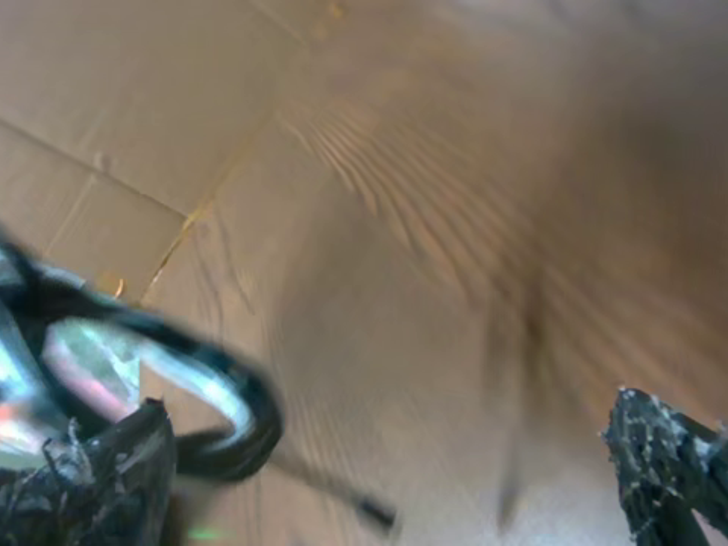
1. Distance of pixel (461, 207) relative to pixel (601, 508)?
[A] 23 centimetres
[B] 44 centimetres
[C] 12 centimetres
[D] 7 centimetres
[A] 23 centimetres
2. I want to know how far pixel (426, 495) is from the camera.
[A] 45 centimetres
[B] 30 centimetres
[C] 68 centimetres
[B] 30 centimetres
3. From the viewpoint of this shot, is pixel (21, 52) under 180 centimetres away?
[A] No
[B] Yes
[B] Yes
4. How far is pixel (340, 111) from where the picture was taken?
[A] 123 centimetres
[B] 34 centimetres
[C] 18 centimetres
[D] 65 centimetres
[D] 65 centimetres
